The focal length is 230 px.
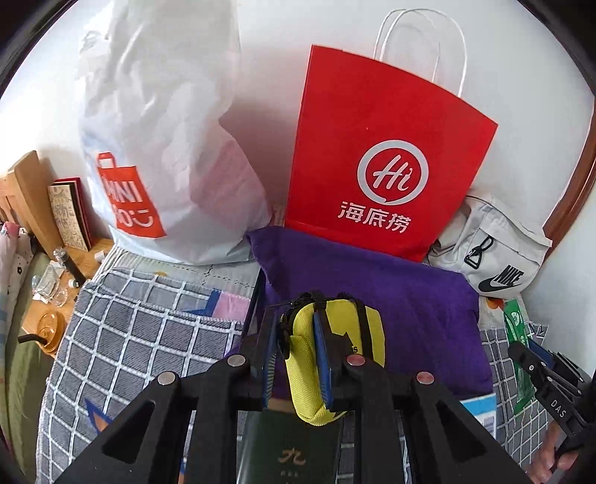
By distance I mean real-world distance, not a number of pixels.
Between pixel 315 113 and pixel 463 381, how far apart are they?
0.380m

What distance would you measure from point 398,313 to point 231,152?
28.6 cm

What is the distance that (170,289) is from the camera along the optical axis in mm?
259

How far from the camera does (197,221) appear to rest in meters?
0.208

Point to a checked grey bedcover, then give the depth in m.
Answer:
(130, 335), 0.212 m

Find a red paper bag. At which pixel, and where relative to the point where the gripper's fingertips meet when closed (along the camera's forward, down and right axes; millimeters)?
[384,167], offset (93, -134, 98)

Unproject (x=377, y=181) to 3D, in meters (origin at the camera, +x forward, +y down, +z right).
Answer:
(0.237, -0.087, 0.094)

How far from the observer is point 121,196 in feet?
0.557

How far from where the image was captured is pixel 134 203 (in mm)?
176

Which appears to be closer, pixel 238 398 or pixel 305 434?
pixel 238 398

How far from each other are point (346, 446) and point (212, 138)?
1.055ft

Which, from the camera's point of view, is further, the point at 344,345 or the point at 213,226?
the point at 213,226

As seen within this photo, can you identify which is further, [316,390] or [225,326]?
[225,326]

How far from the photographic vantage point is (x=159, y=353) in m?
0.209

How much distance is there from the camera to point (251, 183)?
0.251 m

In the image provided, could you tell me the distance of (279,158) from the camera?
13.05 inches

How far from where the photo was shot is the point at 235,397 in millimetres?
64

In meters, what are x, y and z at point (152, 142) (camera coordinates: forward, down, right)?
(0.135, -0.090, -0.110)

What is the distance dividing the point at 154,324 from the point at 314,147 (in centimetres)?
27.2

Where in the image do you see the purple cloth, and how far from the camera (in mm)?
[391,298], 300 mm

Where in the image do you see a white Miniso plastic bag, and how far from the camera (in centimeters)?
(156,149), 14.0 centimeters
